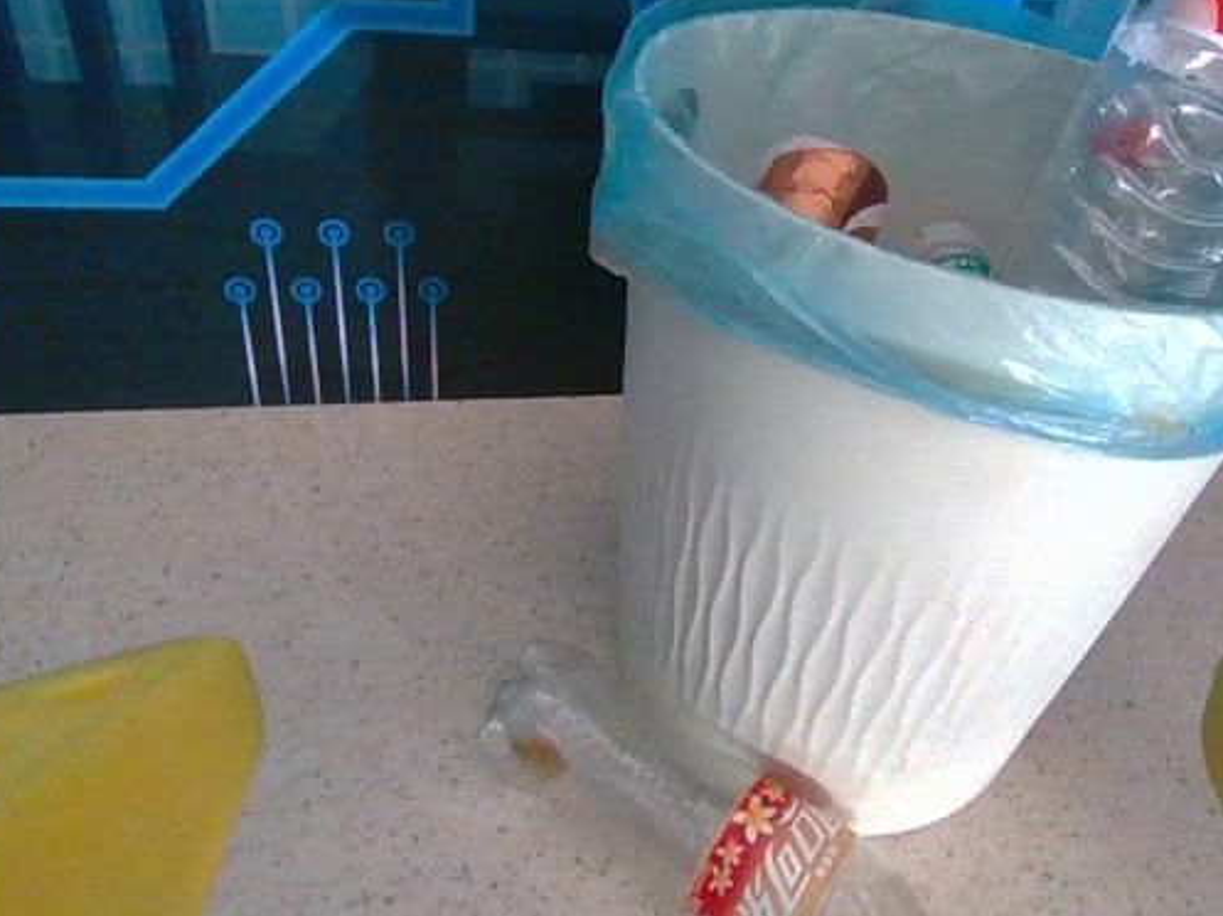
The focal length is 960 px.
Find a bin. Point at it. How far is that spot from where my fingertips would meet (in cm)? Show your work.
Where the fingertips would meet: pixel (726, 695), depth ~ 9.3 cm
Bin: pixel (906, 474), depth ~ 28.5 cm
Forward = object depth - fingertip depth = 28.5 - 9.3 = 19.2 cm
Right of the fingertips ~ 5.6 cm
Down from the fingertips ~ 0.5 cm
Straight-line distance = sqrt(forward**2 + right**2 + down**2) = sqrt(19.2**2 + 5.6**2 + 0.5**2) = 20.0 cm
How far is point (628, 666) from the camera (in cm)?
46.1
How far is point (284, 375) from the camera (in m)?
0.604
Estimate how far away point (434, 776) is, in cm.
42.7
